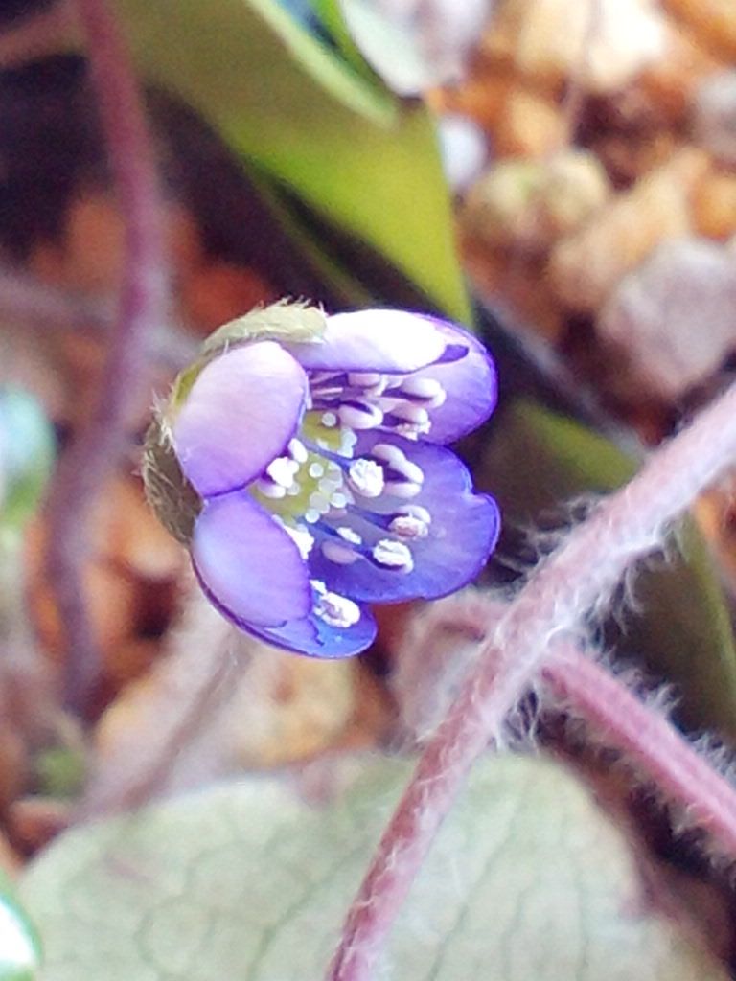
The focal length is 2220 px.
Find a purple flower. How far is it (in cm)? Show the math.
Position in the image: (332, 471)
Endpoints: (264, 639), (400, 312)
Span in pixels = √((400 − 264)² + (639 − 312)²) = 354 px
Real span ≈ 1.2 cm
Depth = focal length × real span ÷ span in pixels = 2220 × 1.2 ÷ 354 = 7.5 cm
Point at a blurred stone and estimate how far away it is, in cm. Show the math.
Position in the image: (626, 232)
Endpoints: (558, 294), (706, 155)
Span in pixels = √((706 − 558)² + (294 − 155)²) = 203 px
Real span ≈ 1.1 cm
Depth = focal length × real span ÷ span in pixels = 2220 × 1.1 ÷ 203 = 12.0 cm
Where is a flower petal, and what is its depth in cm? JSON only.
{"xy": [429, 554], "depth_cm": 7.6}
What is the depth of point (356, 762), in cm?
9.1
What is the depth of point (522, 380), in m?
0.104
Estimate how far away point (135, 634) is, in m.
0.111
